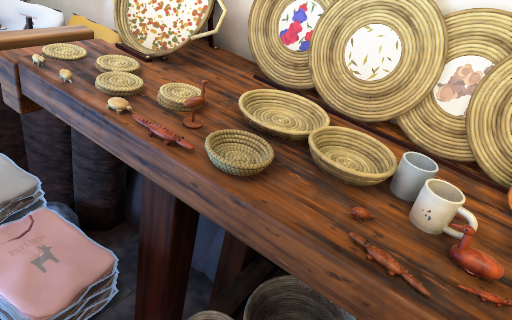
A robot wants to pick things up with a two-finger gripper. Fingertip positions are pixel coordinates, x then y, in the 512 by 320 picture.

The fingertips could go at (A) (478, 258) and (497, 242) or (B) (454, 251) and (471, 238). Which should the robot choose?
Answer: B

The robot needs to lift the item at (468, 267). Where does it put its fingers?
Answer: [[452, 232], [506, 278]]

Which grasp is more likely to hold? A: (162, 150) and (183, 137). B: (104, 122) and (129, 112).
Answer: A

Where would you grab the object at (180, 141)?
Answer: [[150, 143], [172, 130]]

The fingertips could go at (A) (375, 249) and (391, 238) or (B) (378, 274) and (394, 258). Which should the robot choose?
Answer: B

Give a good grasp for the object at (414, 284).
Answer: [[368, 272], [398, 255]]

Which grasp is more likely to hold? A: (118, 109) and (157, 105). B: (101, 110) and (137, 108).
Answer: B

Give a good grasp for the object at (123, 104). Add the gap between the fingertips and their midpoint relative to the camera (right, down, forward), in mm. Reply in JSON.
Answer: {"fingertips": [[97, 111], [140, 108]], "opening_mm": 79, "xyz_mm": [-258, -95, 717]}

